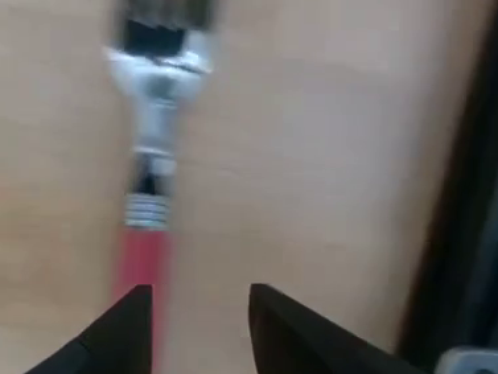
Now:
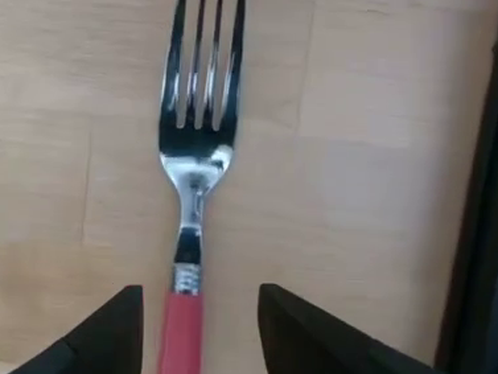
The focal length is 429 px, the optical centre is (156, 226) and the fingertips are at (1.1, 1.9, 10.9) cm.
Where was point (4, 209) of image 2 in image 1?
out of view
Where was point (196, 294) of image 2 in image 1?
[158, 230]
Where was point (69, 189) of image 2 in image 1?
out of view
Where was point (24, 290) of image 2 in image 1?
out of view
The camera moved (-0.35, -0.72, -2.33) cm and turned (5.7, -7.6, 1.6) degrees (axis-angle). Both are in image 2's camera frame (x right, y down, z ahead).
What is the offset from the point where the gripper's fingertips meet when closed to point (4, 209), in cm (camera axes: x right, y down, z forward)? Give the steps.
Match in image 1: out of view, so can't triangulate
Depth by eye: about 14.4 cm
Right of the camera = (x - centre x) * depth / focal length = (4 - 156) * 14.4 / 429 = -5.1 cm
Down from the camera = (y - centre y) * depth / focal length = (209 - 226) * 14.4 / 429 = -0.6 cm
From the fingertips = (right, down, depth) - fingertips = (-5.1, -0.6, 14.4) - (1.1, 1.9, 10.9) = (-6.2, -2.5, 3.5) cm
Between the fingers? no
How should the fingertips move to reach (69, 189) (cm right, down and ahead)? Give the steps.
Match in image 1: out of view, so can't triangulate
Depth by eye: about 14.2 cm
Right of the camera = (x - centre x) * depth / focal length = (69 - 156) * 14.2 / 429 = -2.9 cm
Down from the camera = (y - centre y) * depth / focal length = (189 - 226) * 14.2 / 429 = -1.2 cm
From the fingertips = (right, down, depth) - fingertips = (-2.9, -1.2, 14.2) - (1.1, 1.9, 10.9) = (-4.0, -3.1, 3.3) cm
Between the fingers? no
